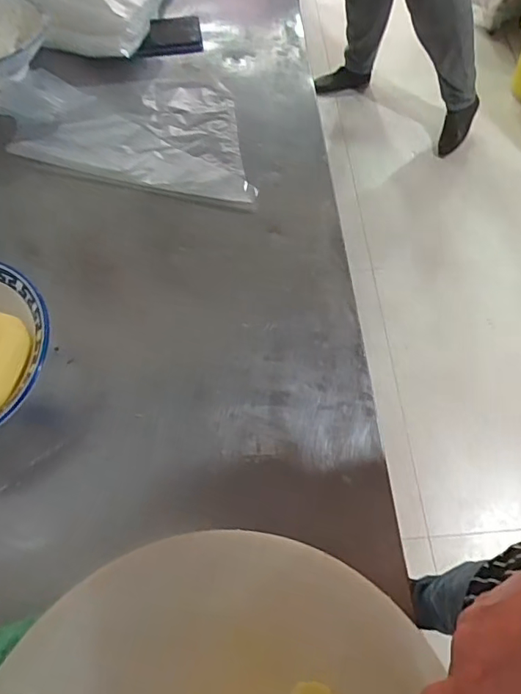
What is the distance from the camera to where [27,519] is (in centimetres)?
46.2

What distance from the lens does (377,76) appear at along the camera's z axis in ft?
6.450

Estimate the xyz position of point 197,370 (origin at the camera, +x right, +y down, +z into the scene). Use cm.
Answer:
(-6.4, 2.3, 53.3)

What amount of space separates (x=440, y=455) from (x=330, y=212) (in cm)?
94.0

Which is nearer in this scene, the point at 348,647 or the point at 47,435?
the point at 348,647

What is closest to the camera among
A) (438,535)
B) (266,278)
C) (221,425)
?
(221,425)

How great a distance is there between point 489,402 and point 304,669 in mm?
1208

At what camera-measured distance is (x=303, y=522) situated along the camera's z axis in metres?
0.455

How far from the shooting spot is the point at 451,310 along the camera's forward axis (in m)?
1.753

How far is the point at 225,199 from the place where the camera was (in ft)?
2.076

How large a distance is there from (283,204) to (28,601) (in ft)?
1.564

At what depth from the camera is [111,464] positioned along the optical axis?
48.4cm

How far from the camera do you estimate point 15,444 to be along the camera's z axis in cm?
50.5

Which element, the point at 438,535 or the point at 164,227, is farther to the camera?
the point at 438,535

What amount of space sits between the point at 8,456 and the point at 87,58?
56.3cm

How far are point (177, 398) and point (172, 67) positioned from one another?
0.505 metres

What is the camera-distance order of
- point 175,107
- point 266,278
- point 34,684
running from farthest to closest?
point 175,107
point 266,278
point 34,684

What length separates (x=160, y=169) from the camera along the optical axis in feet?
2.130

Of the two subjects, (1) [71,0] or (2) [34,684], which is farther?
(1) [71,0]

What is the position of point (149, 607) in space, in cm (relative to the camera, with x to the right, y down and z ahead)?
(-8.7, 20.4, 41.6)

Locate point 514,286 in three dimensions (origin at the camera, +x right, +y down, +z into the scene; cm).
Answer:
(86.1, -20.6, 176.0)

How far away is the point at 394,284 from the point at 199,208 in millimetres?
1161

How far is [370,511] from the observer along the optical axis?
18.07 inches
